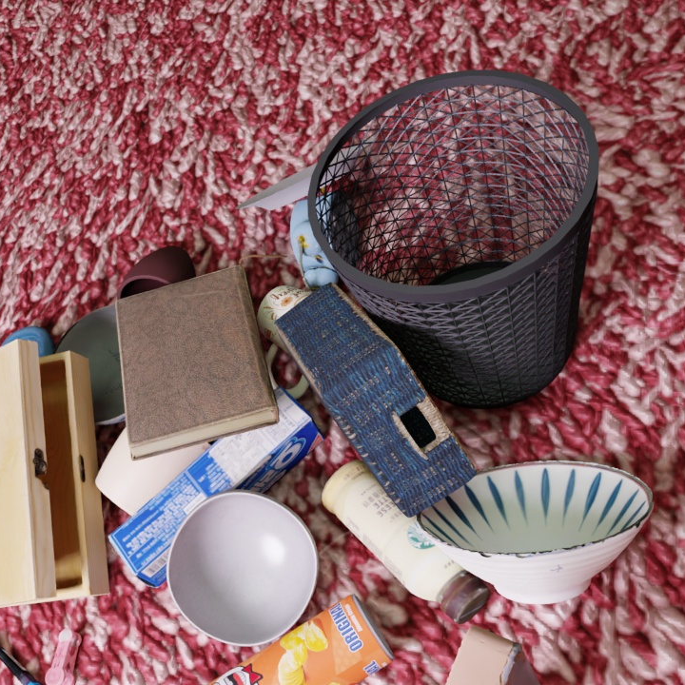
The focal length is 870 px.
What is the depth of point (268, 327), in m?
0.86
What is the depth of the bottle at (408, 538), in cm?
75.7
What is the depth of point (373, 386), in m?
0.72
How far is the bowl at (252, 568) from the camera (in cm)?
78.7
